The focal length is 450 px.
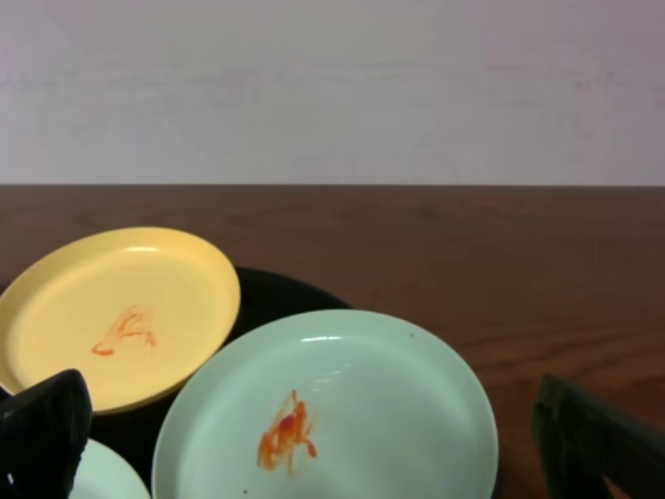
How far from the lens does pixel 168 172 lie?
1.981 ft

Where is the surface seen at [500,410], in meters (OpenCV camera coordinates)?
(0.111, 0.107, 0.304)

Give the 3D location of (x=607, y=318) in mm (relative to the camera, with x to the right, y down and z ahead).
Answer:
(231, 58, 391)

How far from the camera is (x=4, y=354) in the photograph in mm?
301

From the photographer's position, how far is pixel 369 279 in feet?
1.422

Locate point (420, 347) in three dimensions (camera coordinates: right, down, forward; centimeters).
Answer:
(5.7, 6.3, 29.6)

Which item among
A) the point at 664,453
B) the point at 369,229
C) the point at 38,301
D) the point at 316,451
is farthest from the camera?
the point at 369,229

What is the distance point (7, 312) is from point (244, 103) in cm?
35.8

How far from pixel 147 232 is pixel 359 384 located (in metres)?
0.231

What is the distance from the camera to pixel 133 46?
519mm

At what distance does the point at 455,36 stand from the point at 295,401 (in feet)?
1.479

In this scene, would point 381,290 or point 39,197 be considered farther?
point 39,197

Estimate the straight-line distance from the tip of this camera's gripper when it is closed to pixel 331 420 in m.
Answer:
0.202

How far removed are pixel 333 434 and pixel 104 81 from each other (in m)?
0.503

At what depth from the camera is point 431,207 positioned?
574 mm

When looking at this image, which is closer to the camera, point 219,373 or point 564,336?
point 219,373

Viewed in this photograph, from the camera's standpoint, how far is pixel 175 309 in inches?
13.81

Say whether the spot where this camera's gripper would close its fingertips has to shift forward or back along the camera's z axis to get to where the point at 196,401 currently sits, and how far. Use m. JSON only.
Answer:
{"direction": "forward", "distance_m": 0.185}

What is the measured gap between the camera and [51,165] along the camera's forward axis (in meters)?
0.594

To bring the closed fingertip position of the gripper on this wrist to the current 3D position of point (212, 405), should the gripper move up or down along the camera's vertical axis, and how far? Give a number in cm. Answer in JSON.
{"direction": "down", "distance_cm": 6.5}

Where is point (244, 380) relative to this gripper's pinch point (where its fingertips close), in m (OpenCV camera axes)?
(-0.054, 0.054, 0.206)

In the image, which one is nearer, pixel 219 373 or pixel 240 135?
pixel 219 373

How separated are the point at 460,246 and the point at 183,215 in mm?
325

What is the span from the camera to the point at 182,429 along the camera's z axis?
26.3 cm

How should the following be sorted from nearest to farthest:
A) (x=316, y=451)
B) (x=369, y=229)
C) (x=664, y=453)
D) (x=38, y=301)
(x=664, y=453) < (x=316, y=451) < (x=38, y=301) < (x=369, y=229)

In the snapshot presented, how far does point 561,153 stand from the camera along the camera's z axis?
606 millimetres

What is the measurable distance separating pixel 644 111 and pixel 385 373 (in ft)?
1.707
